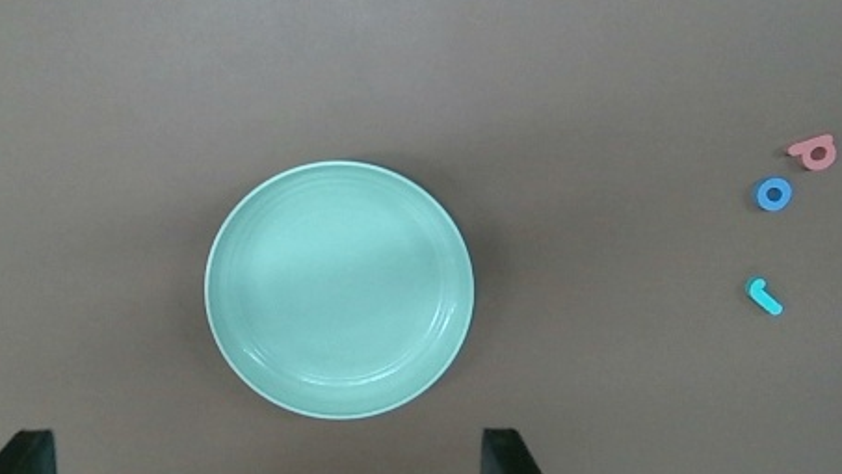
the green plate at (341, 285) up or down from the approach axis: Down.
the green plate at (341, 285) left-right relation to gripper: Right.
